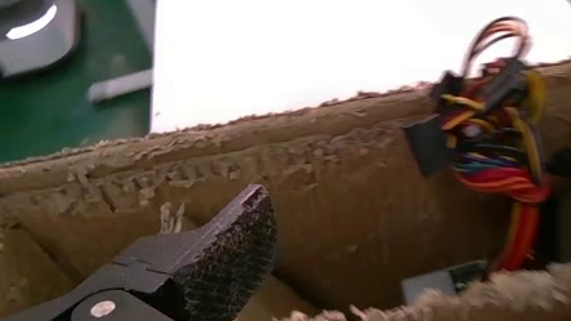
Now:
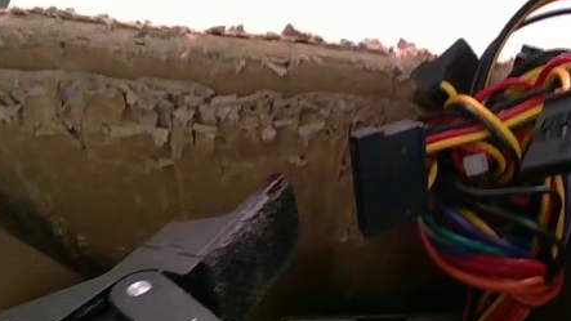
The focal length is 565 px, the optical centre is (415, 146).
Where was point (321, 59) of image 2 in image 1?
[380, 103]
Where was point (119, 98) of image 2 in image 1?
[285, 152]
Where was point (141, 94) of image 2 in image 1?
[296, 146]
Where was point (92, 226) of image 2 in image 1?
[277, 241]
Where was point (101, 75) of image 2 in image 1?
[275, 142]
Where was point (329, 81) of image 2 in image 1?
[387, 113]
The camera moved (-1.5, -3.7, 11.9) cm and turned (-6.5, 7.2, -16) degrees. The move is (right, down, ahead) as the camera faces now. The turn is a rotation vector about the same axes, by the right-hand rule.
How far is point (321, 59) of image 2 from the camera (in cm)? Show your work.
Same point in image 1: (380, 103)
Lens distortion: small
Corrected for the turn = (380, 103) rotated by (6.5, -7.2, 16) degrees = (330, 19)
Disparity in y = 19 − 59 = -40 px
Pixels from centre = 19 − 146 = -127 px
Depth = (focal length × move down − pixels from centre × move ahead) / disparity = (565 × (-3.7) − (-127) × 11.9) / (-40) = (-2090.5 − (-1511.3)) / (-40) = -579.2 / (-40) = 14.5 cm
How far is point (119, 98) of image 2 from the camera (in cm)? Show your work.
Same point in image 1: (285, 152)
Lens distortion: small
Corrected for the turn = (285, 152) rotated by (6.5, -7.2, 16) degrees = (220, 39)
Disparity in x = 220 − 119 = 101 px
Pixels from centre = 220 − 415 = -195 px
Depth = (focal length × move right − pixels from centre × move ahead) / disparity = (565 × (-1.5) − (-195) × 11.9) / 101 = (-847.5 − (-2320.5)) / 101 = 1473 / 101 = 14.6 cm
